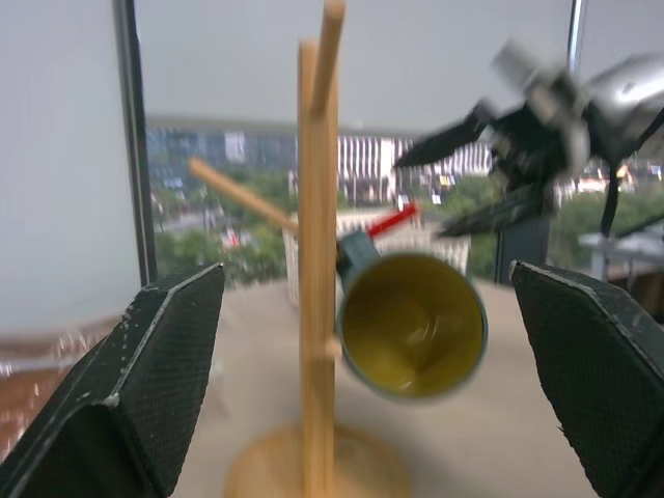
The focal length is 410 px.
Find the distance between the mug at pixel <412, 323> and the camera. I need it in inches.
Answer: about 10.5 in
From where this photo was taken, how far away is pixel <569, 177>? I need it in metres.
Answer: about 0.264 m
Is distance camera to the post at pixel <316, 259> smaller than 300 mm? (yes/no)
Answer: yes
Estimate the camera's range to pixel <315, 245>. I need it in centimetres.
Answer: about 23.0 cm
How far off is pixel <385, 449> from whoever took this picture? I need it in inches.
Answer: about 11.6 in
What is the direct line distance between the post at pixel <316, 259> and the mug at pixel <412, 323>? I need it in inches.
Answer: about 3.2 in
